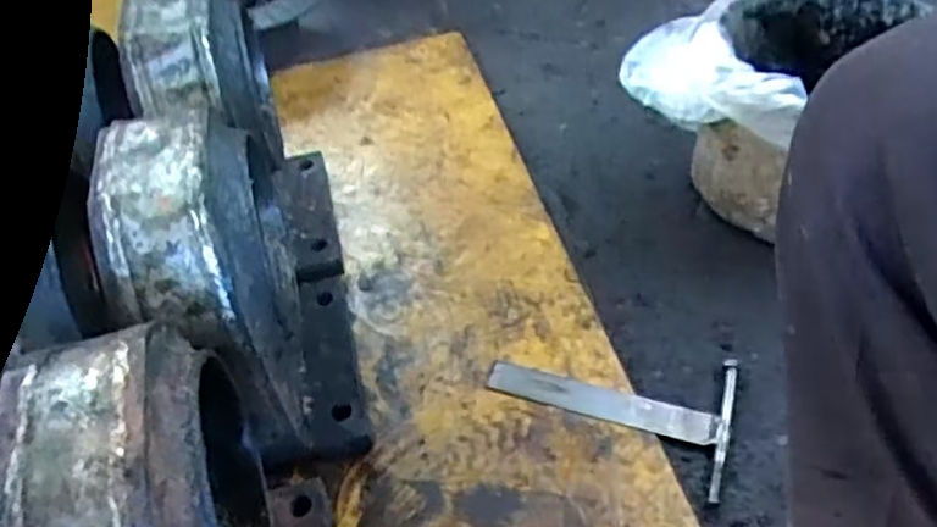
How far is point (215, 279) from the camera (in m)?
0.628
